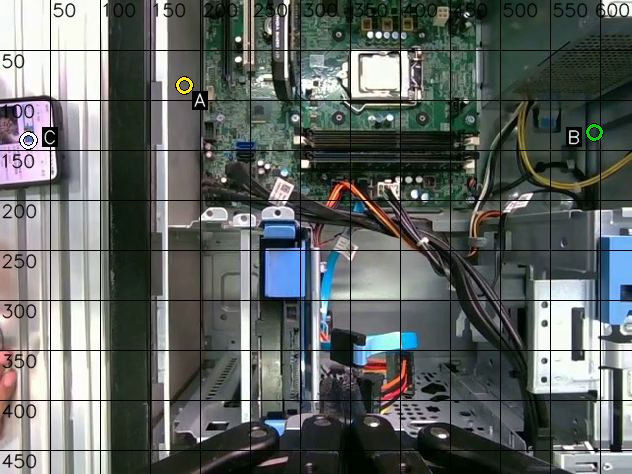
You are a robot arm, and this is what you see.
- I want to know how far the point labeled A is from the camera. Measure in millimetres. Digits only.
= 296
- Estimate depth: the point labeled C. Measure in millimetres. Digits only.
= 347
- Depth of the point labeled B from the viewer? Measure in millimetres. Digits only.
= 351
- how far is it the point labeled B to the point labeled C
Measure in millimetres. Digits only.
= 511
